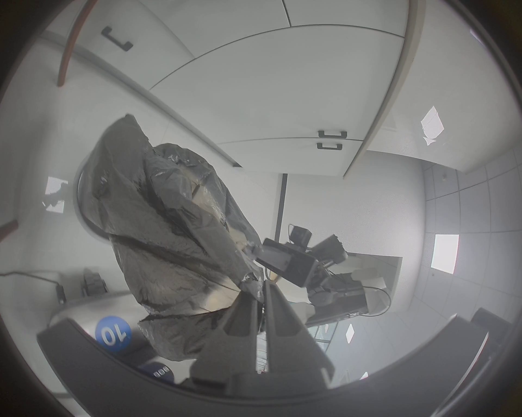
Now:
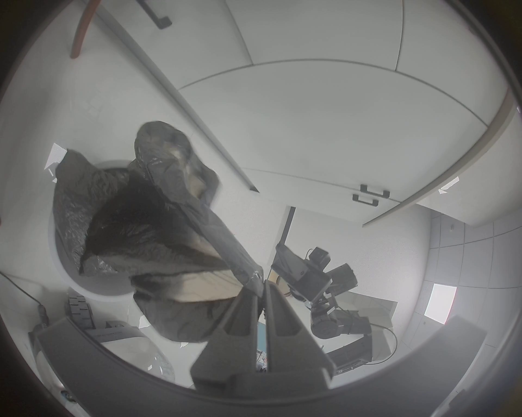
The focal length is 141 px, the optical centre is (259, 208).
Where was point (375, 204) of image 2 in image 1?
[340, 147]
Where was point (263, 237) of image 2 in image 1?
[258, 213]
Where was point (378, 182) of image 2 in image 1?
[332, 124]
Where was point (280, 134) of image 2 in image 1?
[234, 103]
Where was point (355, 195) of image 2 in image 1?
[319, 144]
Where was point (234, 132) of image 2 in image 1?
[200, 112]
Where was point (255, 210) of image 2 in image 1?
[243, 186]
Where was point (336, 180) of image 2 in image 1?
[295, 132]
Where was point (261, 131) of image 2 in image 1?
[219, 106]
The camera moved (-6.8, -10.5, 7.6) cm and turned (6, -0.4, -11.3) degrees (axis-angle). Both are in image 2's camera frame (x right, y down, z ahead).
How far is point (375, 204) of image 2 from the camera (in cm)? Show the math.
Same point in image 1: (340, 147)
Lens distortion: too large to triangulate
Depth by eye ~ 42.8 cm
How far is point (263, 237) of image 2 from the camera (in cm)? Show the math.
Same point in image 1: (258, 213)
Lens distortion: small
Without the rotation = (258, 213) rotated by (-6, 0.4, 11.3) degrees = (257, 228)
Parallax in y = 228 - 237 = -9 px, too small to triangulate
Depth by eye ~ 154.3 cm
